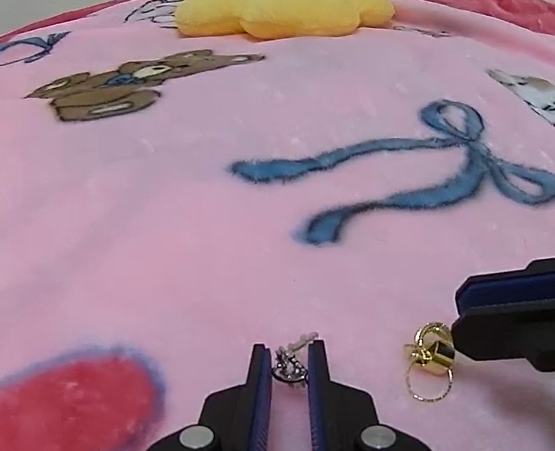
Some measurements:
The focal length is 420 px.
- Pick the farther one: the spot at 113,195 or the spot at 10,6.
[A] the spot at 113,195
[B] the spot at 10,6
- [B] the spot at 10,6
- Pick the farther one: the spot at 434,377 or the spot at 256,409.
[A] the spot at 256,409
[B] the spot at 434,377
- [B] the spot at 434,377
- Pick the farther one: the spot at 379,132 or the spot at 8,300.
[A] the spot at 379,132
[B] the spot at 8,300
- [A] the spot at 379,132
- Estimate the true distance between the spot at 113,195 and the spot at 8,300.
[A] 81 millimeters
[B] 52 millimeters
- [A] 81 millimeters
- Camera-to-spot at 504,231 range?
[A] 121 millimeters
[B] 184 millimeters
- [B] 184 millimeters
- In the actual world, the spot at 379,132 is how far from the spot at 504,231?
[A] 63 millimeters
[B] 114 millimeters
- [B] 114 millimeters
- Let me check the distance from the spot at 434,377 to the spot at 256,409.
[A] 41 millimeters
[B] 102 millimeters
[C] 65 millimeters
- [C] 65 millimeters
